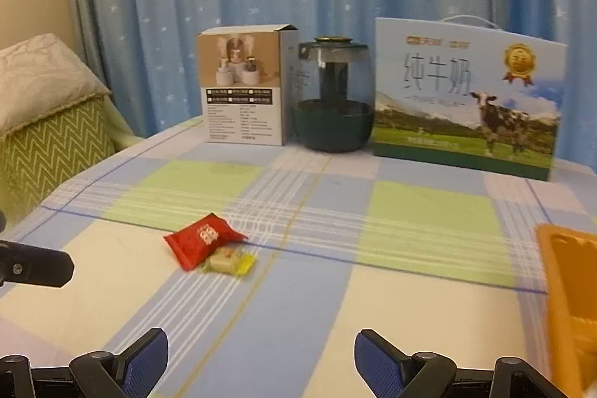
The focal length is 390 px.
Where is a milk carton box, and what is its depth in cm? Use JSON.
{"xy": [465, 96], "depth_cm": 44.5}
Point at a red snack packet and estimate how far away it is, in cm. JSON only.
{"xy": [204, 240], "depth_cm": 34.5}
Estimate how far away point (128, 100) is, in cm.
136.8
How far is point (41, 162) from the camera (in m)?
1.051
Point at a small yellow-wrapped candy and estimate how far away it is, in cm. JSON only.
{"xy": [230, 261], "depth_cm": 32.8}
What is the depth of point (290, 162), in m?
0.534
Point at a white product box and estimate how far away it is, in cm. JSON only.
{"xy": [243, 89], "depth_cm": 56.3}
